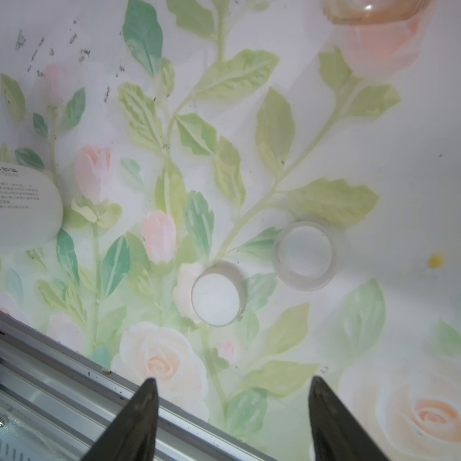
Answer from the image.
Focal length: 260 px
0.25 m forward along the gripper axis — would that still leave it short of the aluminium rail at pixel [51, 379]?
No.
In which lateral direction, left or right, does the aluminium rail at pixel [51, 379] sit relative to the gripper?
Going by the photo, left.
